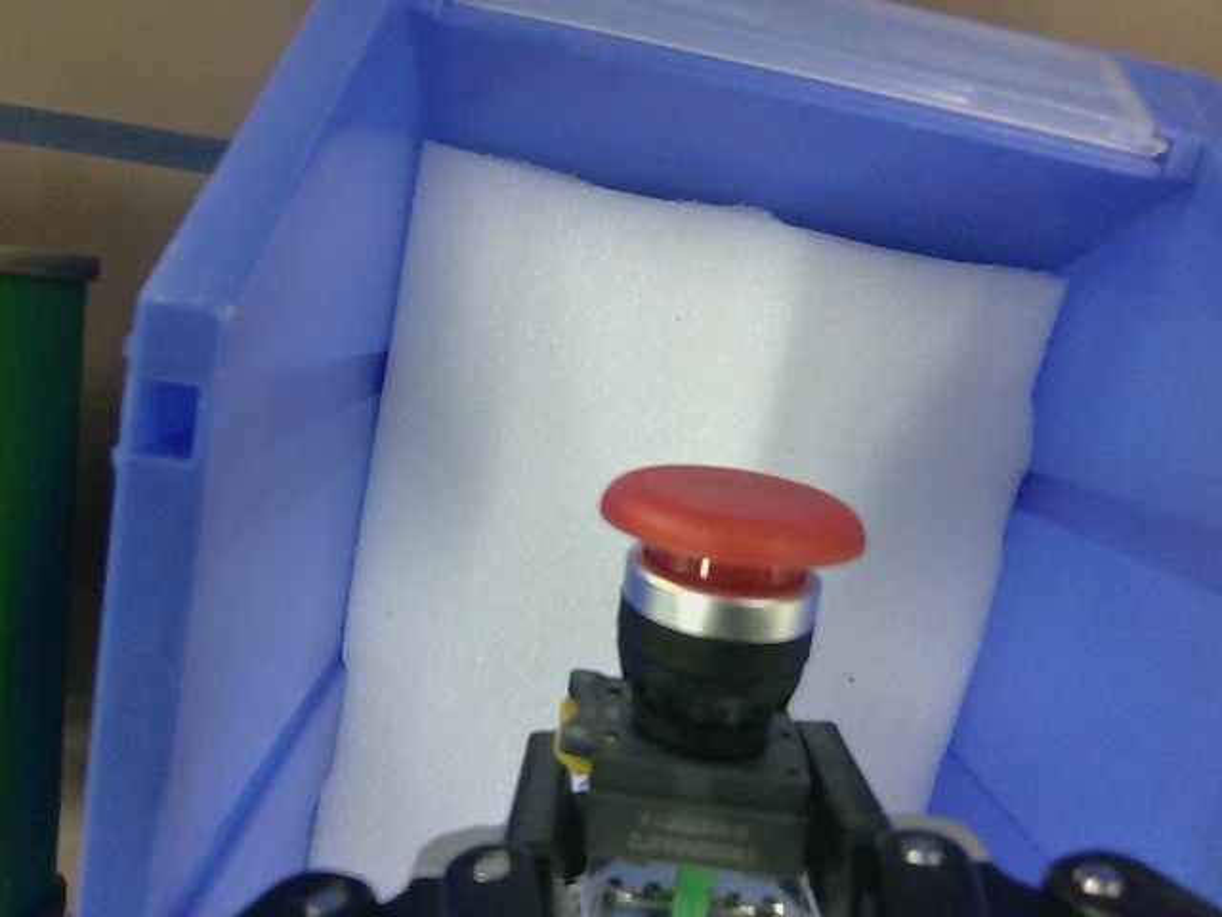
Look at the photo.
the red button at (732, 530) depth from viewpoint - 131 millimeters.
